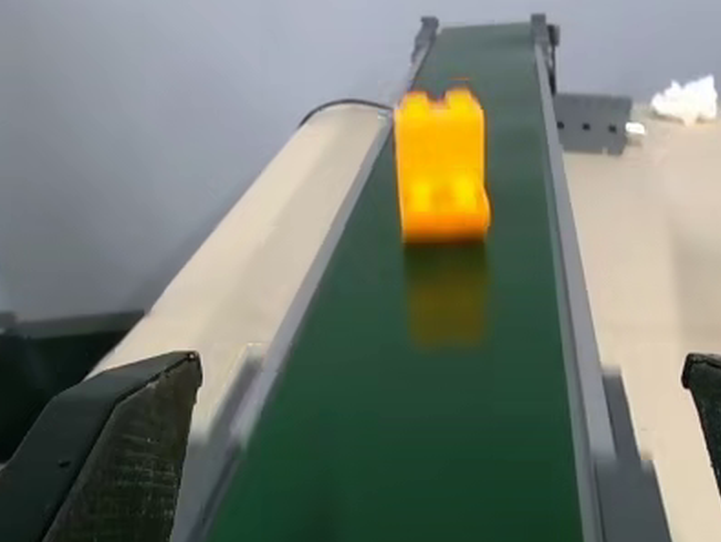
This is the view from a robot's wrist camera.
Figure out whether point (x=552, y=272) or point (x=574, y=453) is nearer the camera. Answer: point (x=574, y=453)
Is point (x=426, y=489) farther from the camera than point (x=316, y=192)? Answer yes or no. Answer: no
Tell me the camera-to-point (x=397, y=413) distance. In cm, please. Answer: around 16.5 cm
